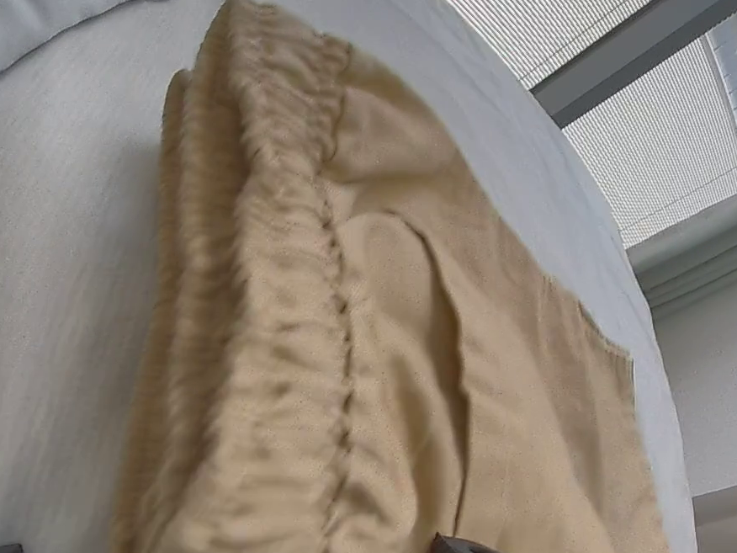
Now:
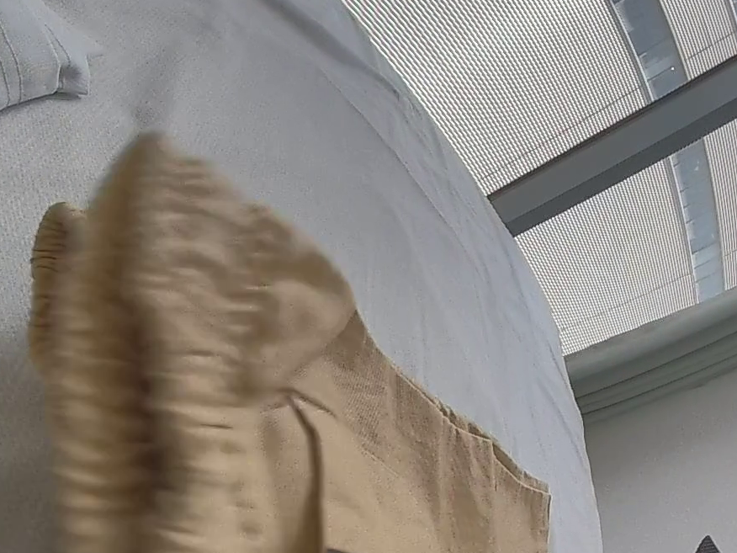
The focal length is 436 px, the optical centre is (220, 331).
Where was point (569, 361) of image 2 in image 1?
[630, 252]
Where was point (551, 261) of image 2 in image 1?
[600, 153]
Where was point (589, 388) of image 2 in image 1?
[654, 281]
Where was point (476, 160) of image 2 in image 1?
[513, 57]
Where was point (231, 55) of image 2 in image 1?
out of view
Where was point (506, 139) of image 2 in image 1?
[539, 30]
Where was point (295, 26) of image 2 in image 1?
out of view
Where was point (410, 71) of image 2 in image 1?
out of view
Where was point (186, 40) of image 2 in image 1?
out of view
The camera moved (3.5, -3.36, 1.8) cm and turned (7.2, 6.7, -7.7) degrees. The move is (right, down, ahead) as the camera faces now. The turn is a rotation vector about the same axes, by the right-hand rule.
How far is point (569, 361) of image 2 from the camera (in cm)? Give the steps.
Same point in image 1: (630, 252)
Lens distortion: too large to triangulate
Depth ≈ 141.3 cm
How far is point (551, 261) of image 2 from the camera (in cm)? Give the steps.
Same point in image 1: (600, 153)
Lens distortion: too large to triangulate
Depth ≈ 122.4 cm
